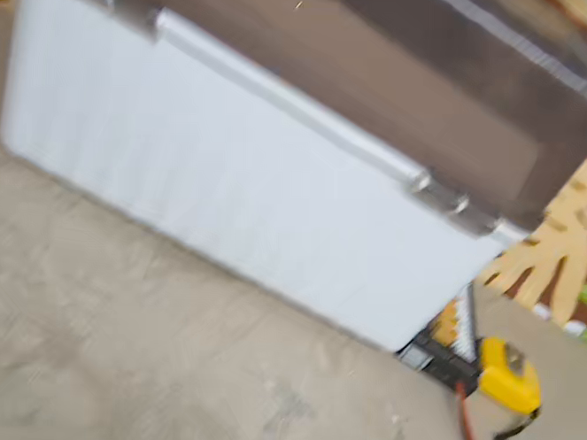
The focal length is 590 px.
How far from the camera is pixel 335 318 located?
1.385 ft

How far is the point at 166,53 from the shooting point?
0.330m

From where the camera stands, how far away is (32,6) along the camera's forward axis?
0.326 meters

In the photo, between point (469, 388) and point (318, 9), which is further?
point (469, 388)

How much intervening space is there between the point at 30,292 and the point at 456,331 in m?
0.316

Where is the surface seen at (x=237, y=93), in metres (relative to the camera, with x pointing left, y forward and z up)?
(0.031, 0.337, 0.063)

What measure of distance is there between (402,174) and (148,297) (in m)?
0.167

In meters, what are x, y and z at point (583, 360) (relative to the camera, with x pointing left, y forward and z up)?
(-0.296, 0.606, -0.137)

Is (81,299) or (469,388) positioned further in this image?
(469,388)

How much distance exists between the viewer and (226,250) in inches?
15.70

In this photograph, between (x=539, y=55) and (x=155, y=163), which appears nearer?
(x=539, y=55)

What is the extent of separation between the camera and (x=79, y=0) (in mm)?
320

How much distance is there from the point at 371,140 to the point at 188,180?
0.374ft

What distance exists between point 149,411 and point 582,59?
0.286m

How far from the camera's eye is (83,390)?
293 mm

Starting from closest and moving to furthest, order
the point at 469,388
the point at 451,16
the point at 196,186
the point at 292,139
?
1. the point at 451,16
2. the point at 292,139
3. the point at 196,186
4. the point at 469,388

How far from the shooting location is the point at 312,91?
0.333 meters

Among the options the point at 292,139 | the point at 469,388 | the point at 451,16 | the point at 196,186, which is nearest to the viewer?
the point at 451,16

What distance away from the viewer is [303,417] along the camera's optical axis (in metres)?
0.356

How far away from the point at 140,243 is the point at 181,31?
13.5 cm

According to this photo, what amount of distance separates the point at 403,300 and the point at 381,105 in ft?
0.428

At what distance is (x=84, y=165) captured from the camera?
1.236 feet

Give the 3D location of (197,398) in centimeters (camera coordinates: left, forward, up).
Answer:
(5.4, 32.5, -9.5)
